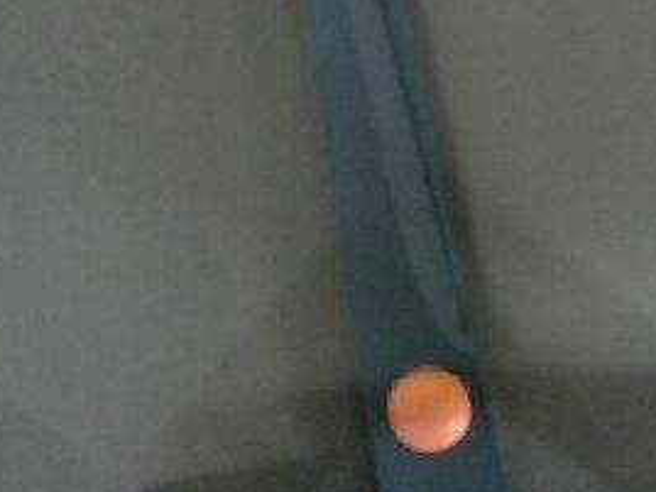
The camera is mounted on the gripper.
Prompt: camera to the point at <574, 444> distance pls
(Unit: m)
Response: 0.148m

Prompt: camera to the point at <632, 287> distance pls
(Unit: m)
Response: 0.143m

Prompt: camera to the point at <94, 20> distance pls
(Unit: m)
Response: 0.136m

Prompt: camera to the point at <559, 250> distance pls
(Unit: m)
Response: 0.142m

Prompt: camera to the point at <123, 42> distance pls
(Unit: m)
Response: 0.137m

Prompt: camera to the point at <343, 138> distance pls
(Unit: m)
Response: 0.137m

